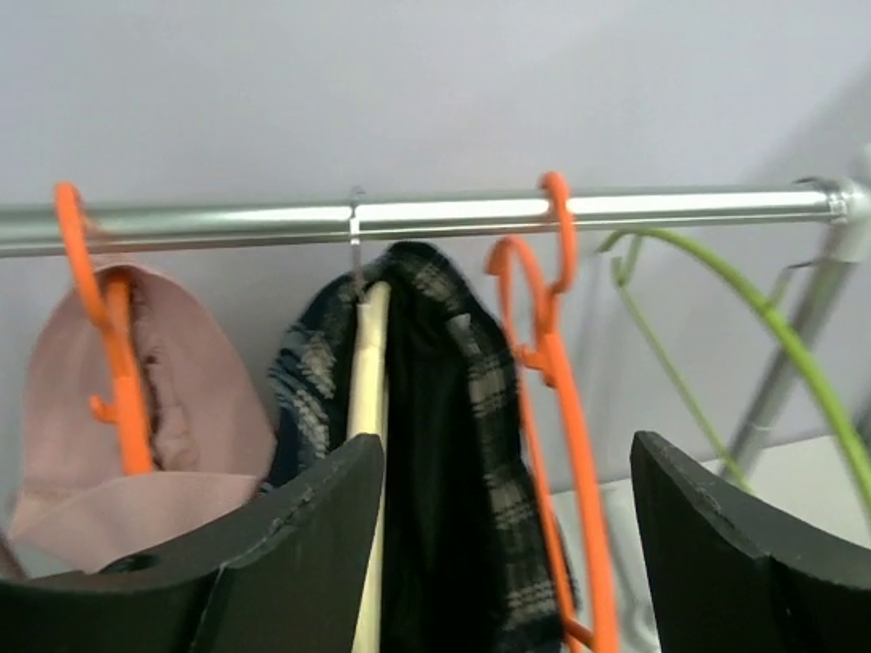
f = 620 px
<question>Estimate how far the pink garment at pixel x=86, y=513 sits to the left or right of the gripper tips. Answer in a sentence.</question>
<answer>Centering the tool tip on the pink garment calls for a sideways translation of 6.6 inches left.</answer>
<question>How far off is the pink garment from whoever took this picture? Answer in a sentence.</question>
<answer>Relative to the camera, the pink garment sits at a depth of 9.5 inches.</answer>
